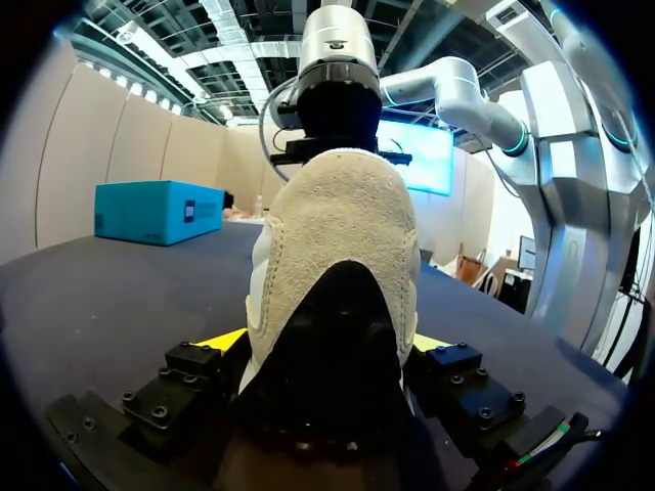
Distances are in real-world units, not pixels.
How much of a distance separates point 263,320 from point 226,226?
2.669 ft

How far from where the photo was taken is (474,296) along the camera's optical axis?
1.037 ft

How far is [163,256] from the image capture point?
0.309 metres

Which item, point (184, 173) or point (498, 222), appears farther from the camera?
point (498, 222)

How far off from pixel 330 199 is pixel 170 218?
1.444 feet

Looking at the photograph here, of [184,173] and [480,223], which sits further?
[480,223]

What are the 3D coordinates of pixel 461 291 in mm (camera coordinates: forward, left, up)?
(341, -252, -75)

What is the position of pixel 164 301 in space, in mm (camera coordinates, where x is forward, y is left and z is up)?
(174, 166, -52)

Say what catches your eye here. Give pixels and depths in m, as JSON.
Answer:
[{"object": "shoe", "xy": [337, 235], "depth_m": 0.080}]

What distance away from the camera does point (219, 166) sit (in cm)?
244.7

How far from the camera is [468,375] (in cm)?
5.9

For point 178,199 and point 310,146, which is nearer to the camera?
point 310,146

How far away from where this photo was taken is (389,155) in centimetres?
19.1

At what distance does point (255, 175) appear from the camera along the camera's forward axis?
7.863 ft

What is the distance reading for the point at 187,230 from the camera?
1.501 ft

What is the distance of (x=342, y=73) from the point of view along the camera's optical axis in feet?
0.366

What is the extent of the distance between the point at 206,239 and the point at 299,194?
514mm

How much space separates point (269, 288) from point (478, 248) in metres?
3.033
